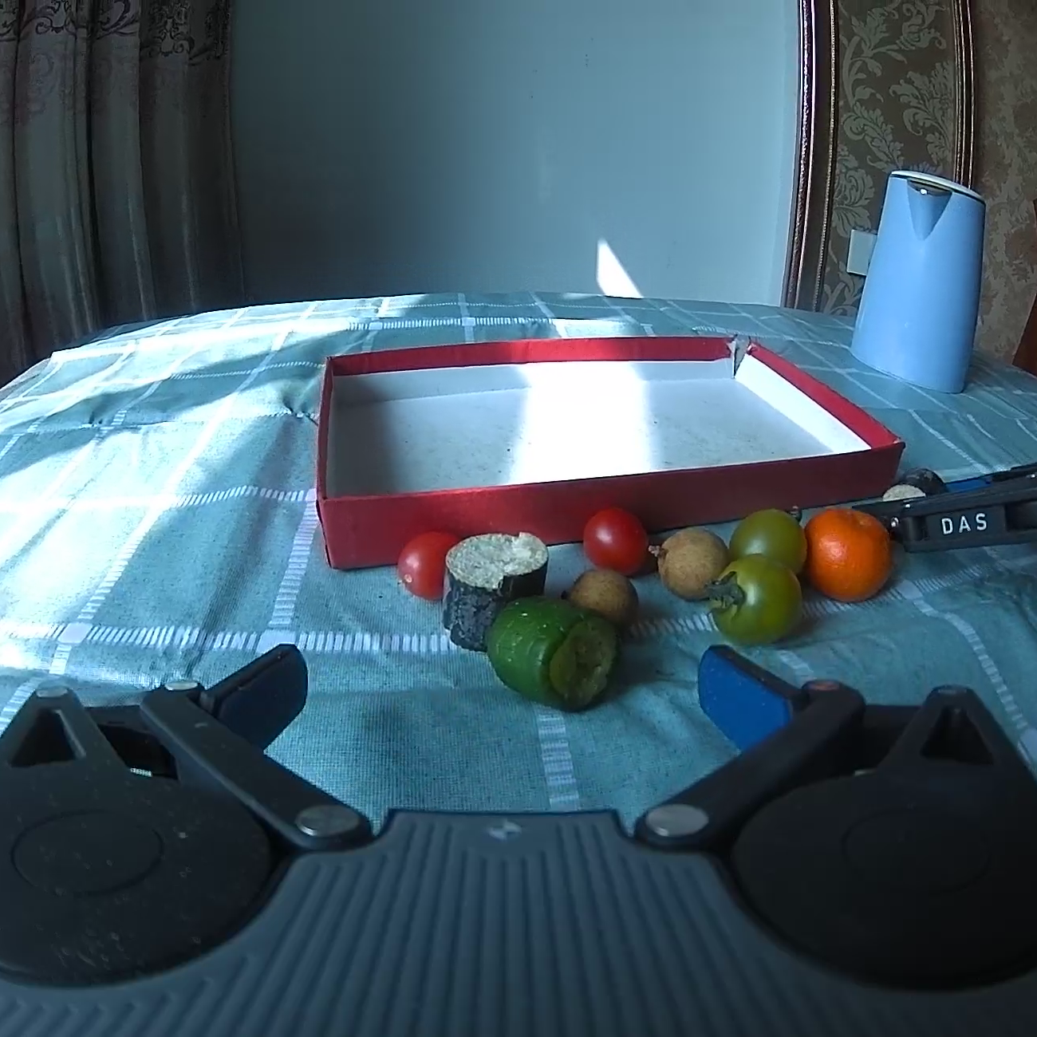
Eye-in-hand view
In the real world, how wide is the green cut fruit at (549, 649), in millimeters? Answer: 39
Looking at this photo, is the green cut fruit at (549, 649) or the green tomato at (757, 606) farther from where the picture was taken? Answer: green tomato
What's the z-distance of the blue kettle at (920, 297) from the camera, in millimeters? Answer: 478
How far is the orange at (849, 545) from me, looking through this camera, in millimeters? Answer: 214
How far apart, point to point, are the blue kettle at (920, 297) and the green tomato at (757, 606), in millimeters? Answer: 516
